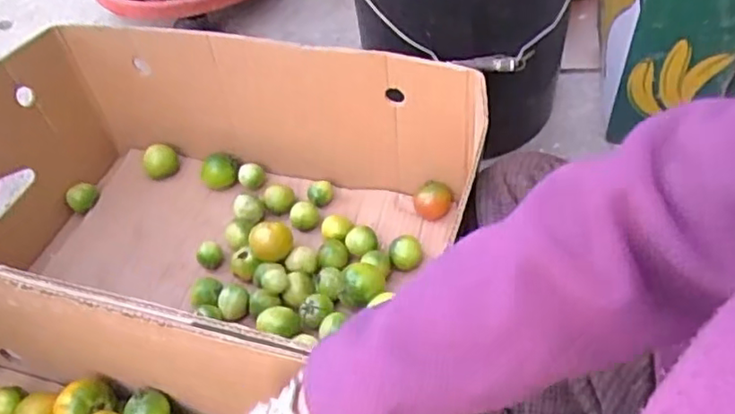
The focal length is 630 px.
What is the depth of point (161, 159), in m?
0.814
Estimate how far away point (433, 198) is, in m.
0.730
